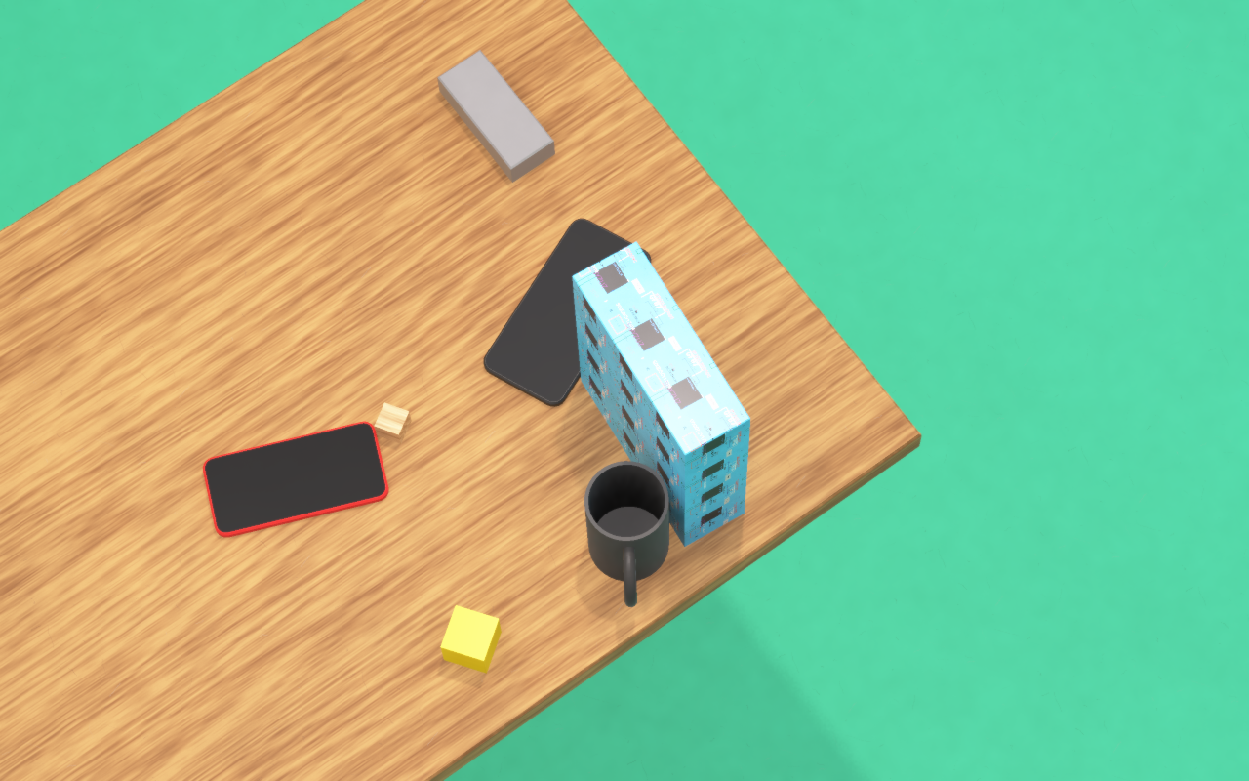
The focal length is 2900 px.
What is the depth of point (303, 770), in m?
2.283
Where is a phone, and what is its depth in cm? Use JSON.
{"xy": [295, 479], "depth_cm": 236.3}
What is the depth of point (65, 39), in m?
3.323
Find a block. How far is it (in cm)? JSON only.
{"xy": [496, 115], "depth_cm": 245.8}
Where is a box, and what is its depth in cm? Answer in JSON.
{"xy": [662, 391], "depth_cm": 216.1}
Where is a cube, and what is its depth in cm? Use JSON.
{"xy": [470, 638], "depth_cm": 228.3}
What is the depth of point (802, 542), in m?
3.087
